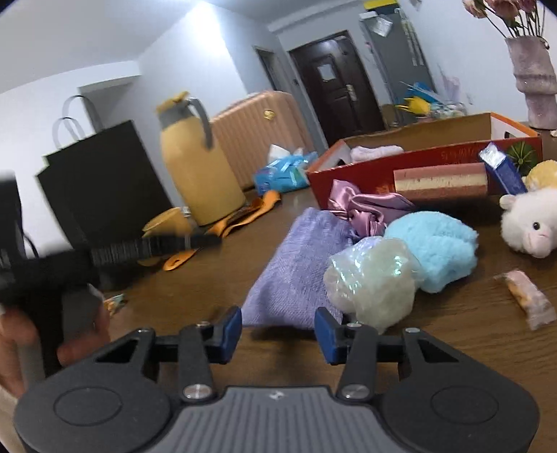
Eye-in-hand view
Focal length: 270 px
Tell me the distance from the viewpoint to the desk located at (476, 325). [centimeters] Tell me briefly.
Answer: 13.3 centimeters or so.
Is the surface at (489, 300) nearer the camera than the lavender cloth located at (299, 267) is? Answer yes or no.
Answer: Yes.
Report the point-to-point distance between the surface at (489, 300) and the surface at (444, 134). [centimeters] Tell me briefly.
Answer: About 40.1 centimeters.
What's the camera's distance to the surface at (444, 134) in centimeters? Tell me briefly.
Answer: Roughly 42.3 centimeters from the viewpoint.
